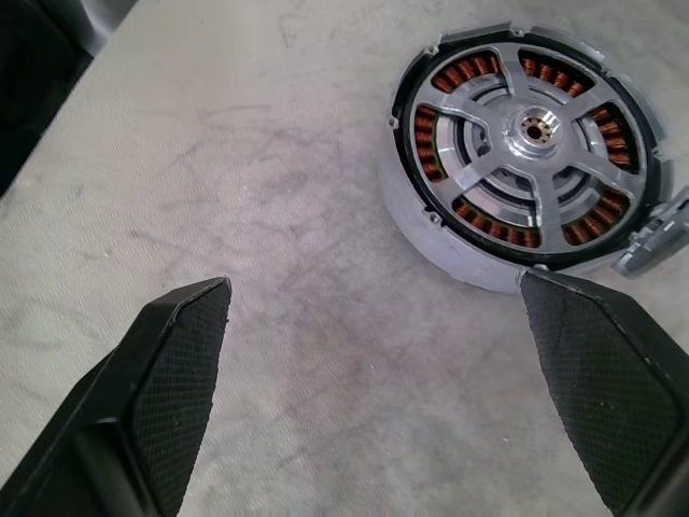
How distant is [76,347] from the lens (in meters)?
0.142

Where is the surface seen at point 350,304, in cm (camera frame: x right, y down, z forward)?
(0.5, 1.7, 15.1)

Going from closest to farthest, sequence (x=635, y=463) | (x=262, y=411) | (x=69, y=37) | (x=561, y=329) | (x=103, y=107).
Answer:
(x=635, y=463), (x=561, y=329), (x=262, y=411), (x=103, y=107), (x=69, y=37)

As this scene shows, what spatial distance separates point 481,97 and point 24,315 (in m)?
0.173

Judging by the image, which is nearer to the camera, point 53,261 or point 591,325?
point 591,325

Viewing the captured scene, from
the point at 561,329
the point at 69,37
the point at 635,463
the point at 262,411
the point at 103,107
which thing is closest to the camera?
the point at 635,463

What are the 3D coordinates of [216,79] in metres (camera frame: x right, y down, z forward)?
(-0.050, -0.074, 0.177)

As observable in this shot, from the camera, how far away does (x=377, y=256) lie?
156 mm

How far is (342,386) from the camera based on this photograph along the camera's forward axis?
0.467ft

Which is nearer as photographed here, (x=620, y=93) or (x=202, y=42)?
(x=620, y=93)

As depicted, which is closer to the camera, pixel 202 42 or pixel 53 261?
pixel 53 261

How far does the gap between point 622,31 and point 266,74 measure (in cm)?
17.0

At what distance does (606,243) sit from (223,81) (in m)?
0.154

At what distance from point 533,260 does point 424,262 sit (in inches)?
1.53

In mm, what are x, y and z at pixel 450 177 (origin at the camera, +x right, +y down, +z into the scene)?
(36, -25, 136)

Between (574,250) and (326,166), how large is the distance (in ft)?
0.301

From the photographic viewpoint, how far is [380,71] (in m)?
0.183

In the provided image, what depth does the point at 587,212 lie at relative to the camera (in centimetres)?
13.8

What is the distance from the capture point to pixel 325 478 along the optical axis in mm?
134

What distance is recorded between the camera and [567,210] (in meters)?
0.138

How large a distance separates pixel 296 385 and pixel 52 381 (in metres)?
0.079

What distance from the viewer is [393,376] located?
144mm

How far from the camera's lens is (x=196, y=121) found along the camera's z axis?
0.171 metres
